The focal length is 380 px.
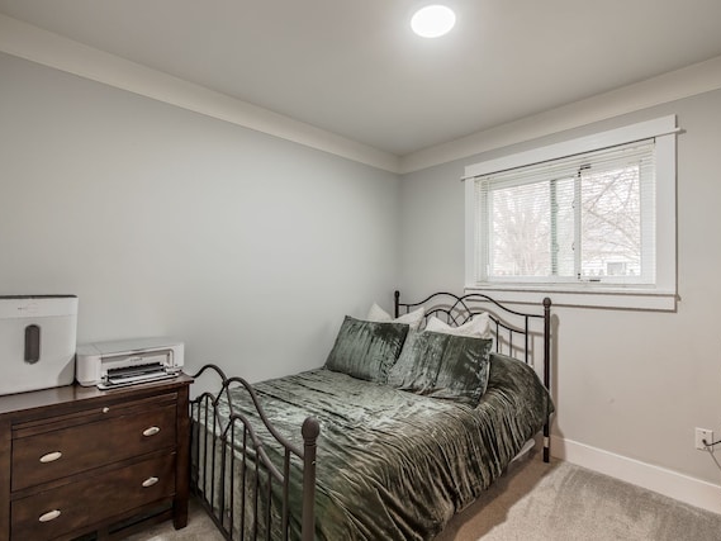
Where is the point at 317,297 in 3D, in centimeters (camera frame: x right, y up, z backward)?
(-34, -21, -310)

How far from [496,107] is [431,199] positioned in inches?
40.5

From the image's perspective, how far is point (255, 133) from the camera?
2717mm

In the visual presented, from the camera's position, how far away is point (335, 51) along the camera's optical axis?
2013 mm

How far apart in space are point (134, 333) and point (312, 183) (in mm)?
1630

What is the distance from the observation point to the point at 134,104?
2211mm

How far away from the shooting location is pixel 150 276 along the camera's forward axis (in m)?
2.25

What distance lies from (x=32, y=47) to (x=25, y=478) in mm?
1958

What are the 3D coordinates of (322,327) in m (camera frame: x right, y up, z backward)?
(-0.31, -0.47, -3.13)

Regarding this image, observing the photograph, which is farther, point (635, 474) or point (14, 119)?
point (635, 474)

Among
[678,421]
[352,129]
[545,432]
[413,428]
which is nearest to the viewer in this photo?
[413,428]

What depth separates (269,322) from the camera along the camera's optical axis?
2793 mm

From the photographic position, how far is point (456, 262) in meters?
3.24

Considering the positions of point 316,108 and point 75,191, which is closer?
point 75,191

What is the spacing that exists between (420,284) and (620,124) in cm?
192

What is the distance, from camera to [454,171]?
10.7 feet

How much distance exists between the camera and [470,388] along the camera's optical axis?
2182 millimetres

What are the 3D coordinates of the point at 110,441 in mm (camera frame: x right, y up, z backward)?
(-1096, -752, -1713)

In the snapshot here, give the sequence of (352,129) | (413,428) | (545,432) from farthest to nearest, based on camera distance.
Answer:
(352,129) → (545,432) → (413,428)

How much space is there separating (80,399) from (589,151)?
10.3ft

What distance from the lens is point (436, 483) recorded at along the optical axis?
1.68 m

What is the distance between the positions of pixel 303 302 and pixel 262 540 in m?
1.76

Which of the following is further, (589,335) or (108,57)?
(589,335)
